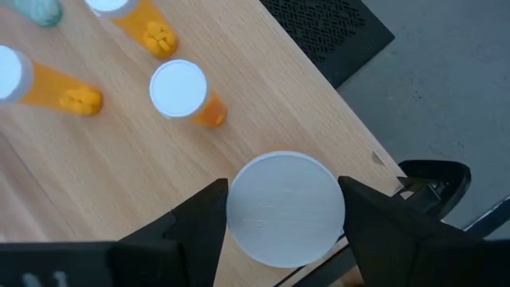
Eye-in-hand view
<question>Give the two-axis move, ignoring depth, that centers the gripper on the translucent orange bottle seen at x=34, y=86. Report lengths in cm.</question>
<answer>left: 12.3 centimetres and up: 3.8 centimetres</answer>
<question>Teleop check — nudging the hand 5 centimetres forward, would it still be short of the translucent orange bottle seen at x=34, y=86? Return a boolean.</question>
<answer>false</answer>
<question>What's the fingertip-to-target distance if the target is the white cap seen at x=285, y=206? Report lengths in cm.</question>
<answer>1.5 centimetres</answer>
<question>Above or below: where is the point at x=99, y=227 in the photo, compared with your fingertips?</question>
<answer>below</answer>
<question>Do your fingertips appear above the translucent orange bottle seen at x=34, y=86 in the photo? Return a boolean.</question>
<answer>false</answer>
